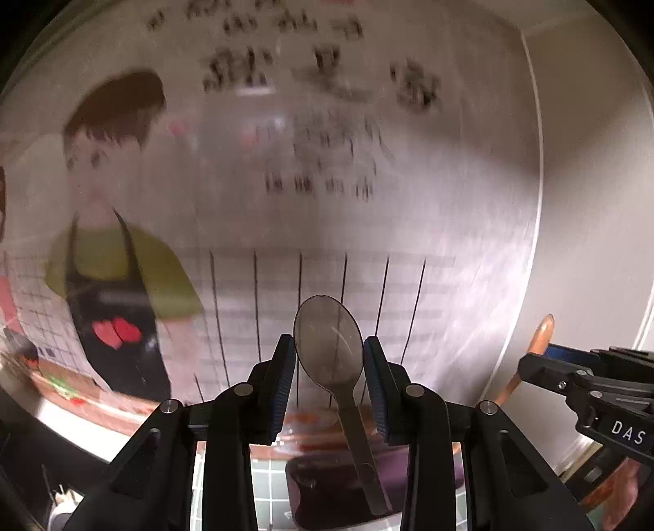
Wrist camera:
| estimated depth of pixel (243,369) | 0.25 m. |
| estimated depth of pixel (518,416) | 0.25 m. |
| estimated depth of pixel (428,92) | 0.19 m. |
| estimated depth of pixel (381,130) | 0.19 m. |
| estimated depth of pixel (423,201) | 0.22 m. |
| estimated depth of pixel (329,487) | 0.20 m. |
